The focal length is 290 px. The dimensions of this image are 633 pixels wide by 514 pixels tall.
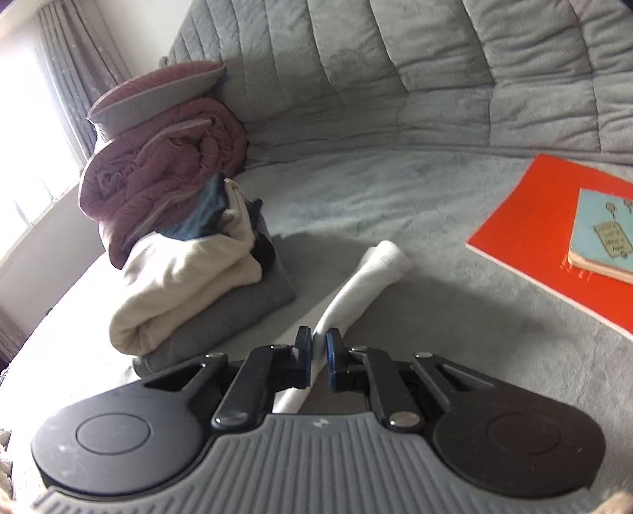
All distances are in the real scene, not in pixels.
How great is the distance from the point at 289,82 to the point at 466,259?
0.517 m

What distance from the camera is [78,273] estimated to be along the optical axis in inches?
67.95

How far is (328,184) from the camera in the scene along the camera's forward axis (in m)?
0.407

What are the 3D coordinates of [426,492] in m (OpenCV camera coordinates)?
(0.018, 0.038, 0.035)

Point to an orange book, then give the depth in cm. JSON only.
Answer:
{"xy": [545, 229], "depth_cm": 18.1}

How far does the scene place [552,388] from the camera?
10.8 centimetres

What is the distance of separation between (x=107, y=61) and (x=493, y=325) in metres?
2.674

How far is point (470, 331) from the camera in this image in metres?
0.163

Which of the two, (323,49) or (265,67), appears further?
(265,67)

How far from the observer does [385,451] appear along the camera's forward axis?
0.151ft

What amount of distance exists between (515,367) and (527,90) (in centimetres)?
30.8

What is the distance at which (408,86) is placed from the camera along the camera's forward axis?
0.360m

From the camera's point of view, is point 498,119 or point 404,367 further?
point 498,119

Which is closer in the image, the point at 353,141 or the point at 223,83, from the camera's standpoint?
the point at 353,141

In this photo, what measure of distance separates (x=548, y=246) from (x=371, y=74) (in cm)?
36.7

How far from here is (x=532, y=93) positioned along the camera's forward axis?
8.97 inches

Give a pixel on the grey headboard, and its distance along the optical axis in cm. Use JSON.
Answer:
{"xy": [395, 59], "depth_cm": 34.3}

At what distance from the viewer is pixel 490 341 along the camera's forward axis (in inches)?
5.93

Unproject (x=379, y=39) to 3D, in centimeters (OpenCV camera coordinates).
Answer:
(9.0, -32.9, 33.6)

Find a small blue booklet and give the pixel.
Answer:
(605, 241)
